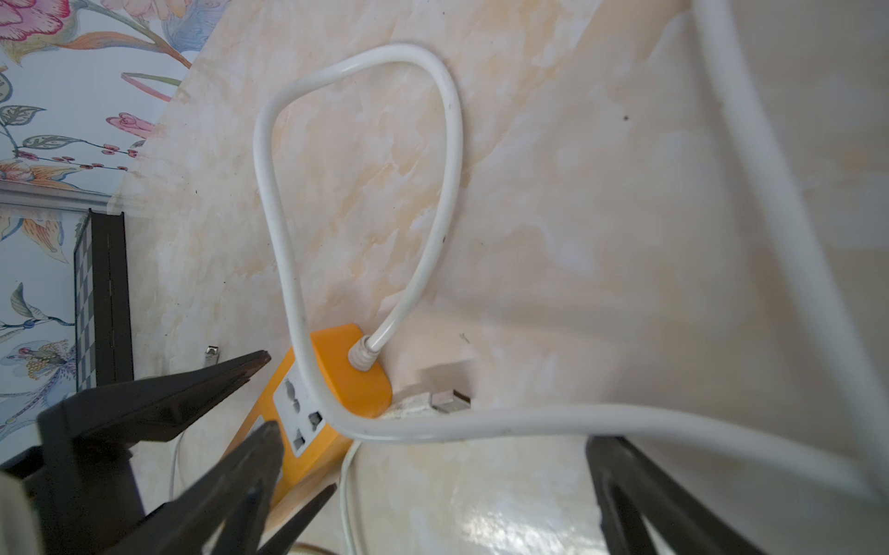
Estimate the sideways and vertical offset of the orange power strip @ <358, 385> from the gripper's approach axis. 36 mm to the left; 23 mm down.
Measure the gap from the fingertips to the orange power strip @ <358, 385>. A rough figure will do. 61 mm.
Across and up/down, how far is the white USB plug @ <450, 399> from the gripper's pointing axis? 6 mm to the right; 20 mm down.
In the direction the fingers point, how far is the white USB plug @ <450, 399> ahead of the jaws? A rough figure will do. 33 mm.
